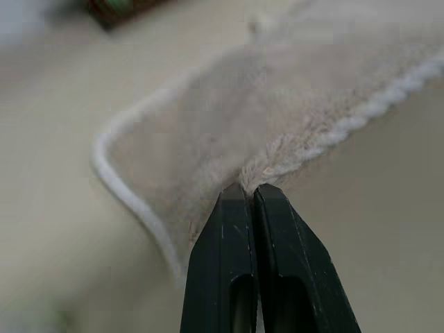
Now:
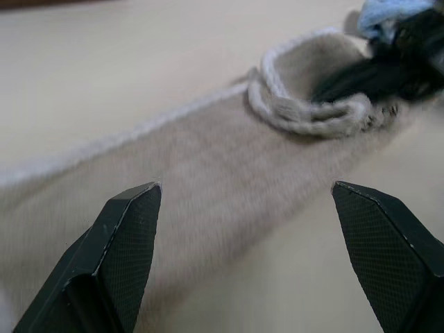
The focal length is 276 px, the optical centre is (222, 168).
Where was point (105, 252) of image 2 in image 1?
on the gripper
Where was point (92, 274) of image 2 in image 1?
on the gripper
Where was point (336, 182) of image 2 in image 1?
on the gripper
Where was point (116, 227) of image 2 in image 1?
on the gripper
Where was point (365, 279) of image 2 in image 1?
on the gripper
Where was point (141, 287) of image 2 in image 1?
on the gripper
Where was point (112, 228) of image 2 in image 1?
on the gripper
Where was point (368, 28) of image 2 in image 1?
out of view
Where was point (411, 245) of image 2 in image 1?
on the gripper
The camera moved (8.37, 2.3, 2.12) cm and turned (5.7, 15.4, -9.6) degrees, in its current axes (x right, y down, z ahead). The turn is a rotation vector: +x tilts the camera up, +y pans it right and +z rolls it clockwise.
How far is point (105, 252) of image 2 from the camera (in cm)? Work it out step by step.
Same point in image 1: it moves with the camera, so can't triangulate
Depth ≈ 6.0 cm
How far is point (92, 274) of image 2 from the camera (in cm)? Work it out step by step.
Same point in image 1: it moves with the camera, so can't triangulate
Depth ≈ 5.6 cm
